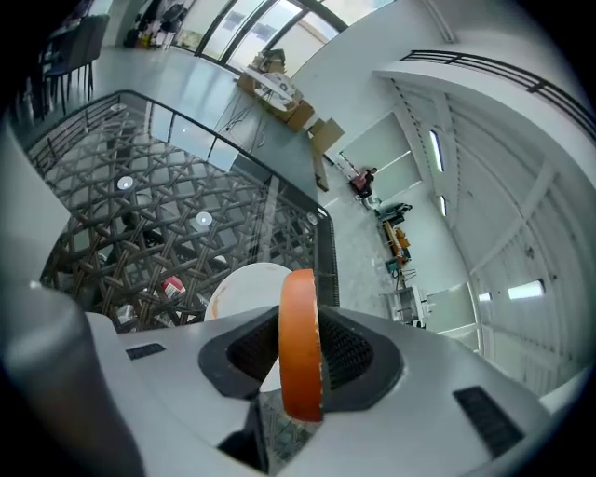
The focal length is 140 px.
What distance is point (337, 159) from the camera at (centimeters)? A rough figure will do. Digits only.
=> 402
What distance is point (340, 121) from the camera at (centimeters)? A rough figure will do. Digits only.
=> 301
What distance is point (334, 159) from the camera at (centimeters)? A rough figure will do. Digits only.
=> 403
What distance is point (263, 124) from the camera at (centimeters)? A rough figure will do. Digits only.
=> 177
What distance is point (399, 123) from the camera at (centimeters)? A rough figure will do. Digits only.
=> 284
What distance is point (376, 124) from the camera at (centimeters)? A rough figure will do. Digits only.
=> 299
